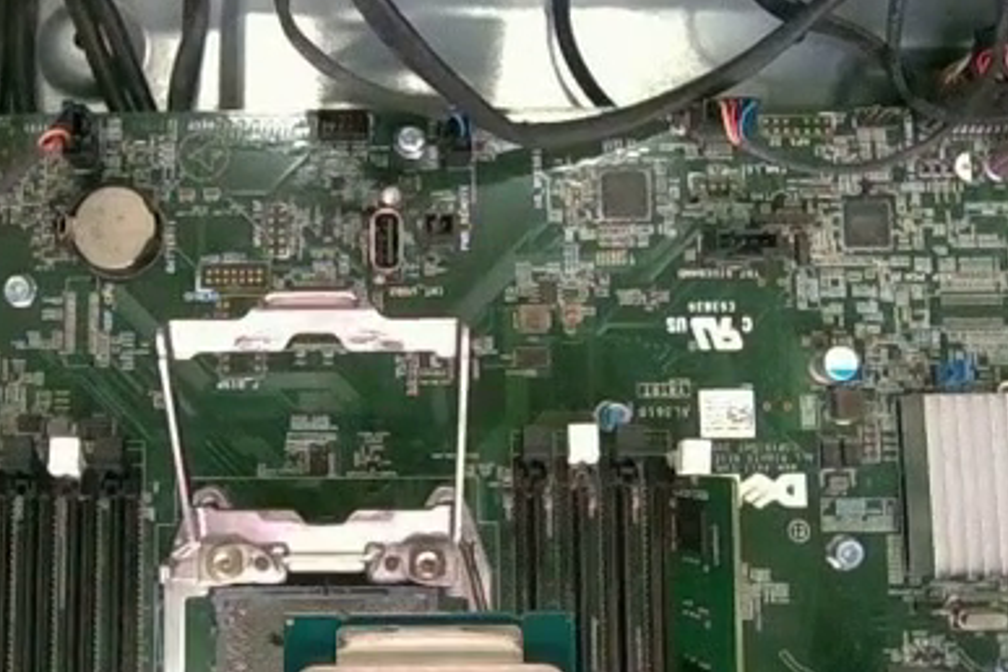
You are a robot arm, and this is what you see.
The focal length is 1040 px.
Operator: To push the cover seen at (316,332) off the nearer of the photo's left and right edges, which side of it do I poke, right or left?
Robot: right
Operator: Taking max over x of the image's centre point and the coin battery seen at (110,225), which would be picked, the object or the centre?
Robot: the centre
Operator: Turn this picture through a half turn: is the cover seen at (316,332) then on the left or right of it?
Robot: right
